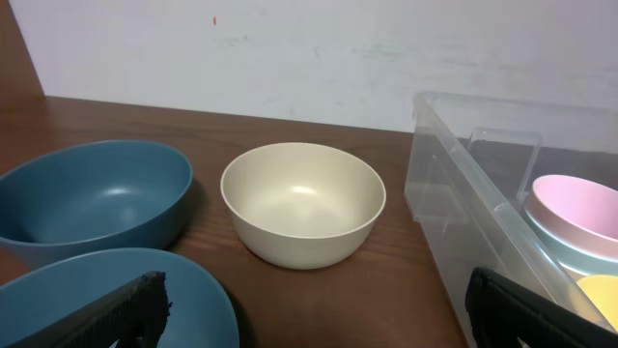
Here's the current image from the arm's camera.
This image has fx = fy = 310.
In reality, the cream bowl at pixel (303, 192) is 0.155 m wide.
